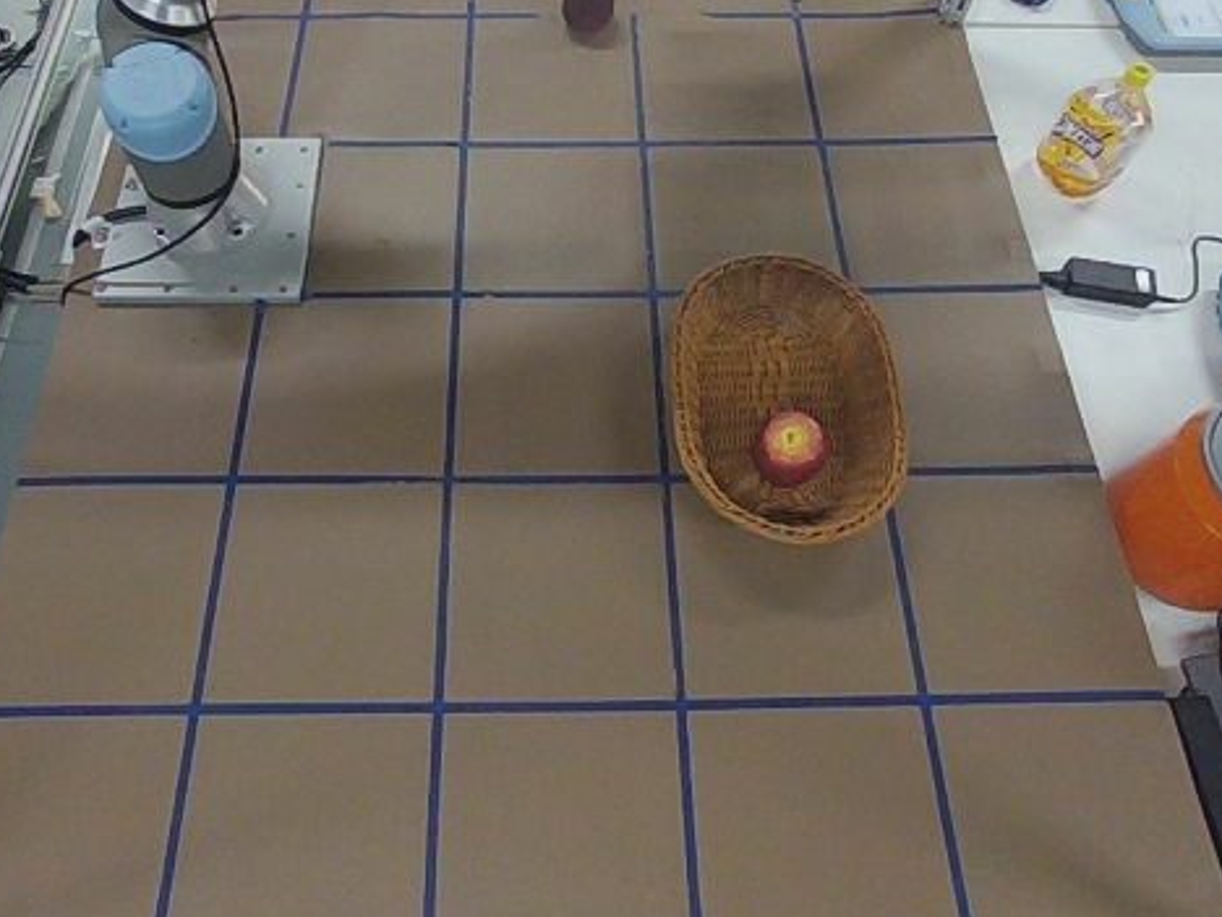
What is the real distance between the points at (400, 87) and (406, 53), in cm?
6.6
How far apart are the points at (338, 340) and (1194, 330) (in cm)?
108.5
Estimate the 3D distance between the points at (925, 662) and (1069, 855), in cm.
19.6
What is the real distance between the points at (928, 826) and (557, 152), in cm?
87.6
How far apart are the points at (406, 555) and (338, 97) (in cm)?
66.1
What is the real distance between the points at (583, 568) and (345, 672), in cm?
26.1
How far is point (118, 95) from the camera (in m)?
1.023
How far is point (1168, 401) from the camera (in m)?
1.188
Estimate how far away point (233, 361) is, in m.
1.140
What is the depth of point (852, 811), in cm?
89.7
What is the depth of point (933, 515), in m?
1.036
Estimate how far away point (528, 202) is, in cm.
125.2
